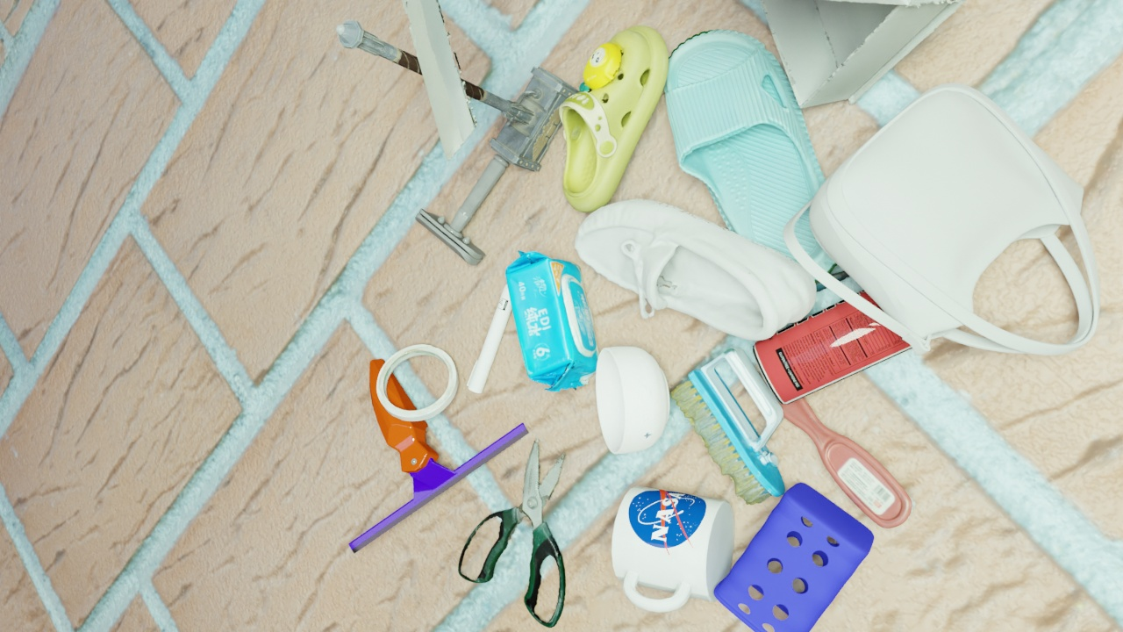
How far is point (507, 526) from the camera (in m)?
0.879
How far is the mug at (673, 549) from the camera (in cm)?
74.6
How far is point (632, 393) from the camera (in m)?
0.752
